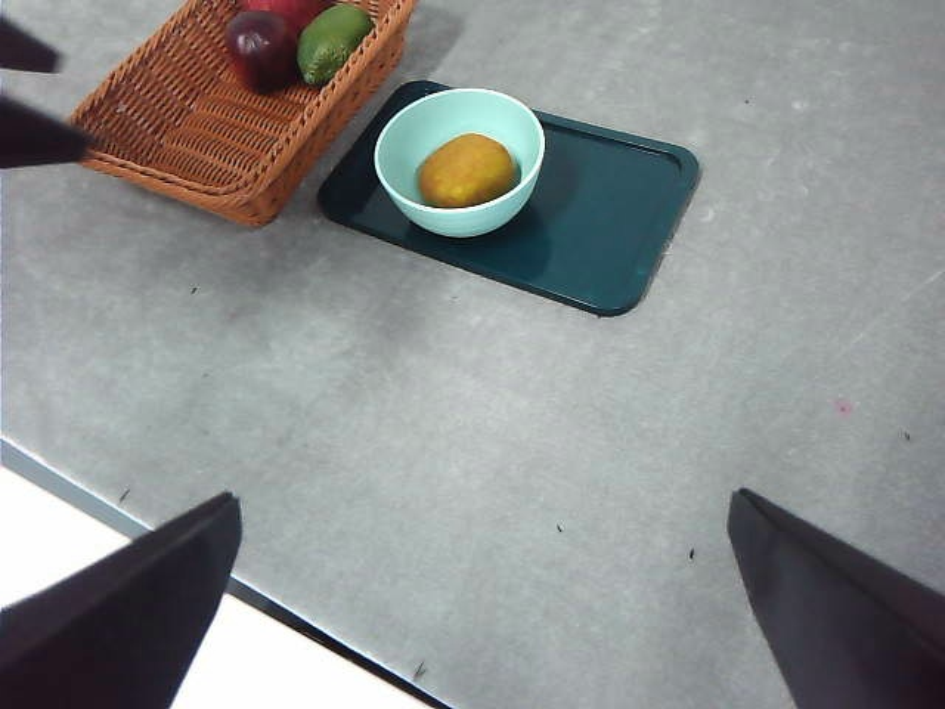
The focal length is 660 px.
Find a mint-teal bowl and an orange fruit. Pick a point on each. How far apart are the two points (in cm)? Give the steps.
Mint-teal bowl: at (406, 124), depth ≈ 49.2 cm
Orange fruit: at (468, 169), depth ≈ 47.2 cm
Offset across the image ≈ 6.0 cm
Depth offset = 49.2 - 47.2 = 2.0 cm
Distance = √(offset across the image² + depth offset²) = √(6.0² + 2.0²) = 6.3 cm
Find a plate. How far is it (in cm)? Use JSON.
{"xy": [606, 214], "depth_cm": 49.7}
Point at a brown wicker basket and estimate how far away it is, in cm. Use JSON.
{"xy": [194, 124], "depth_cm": 58.1}
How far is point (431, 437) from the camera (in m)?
0.424
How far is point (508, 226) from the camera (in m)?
0.503
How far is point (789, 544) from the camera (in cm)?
10.1
